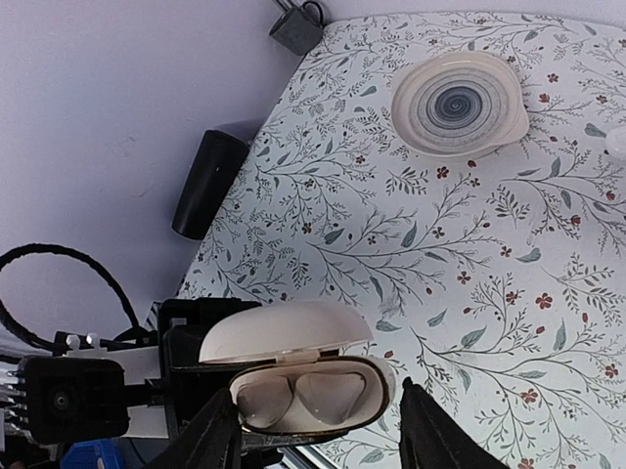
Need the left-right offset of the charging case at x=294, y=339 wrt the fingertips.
Left: 6 mm

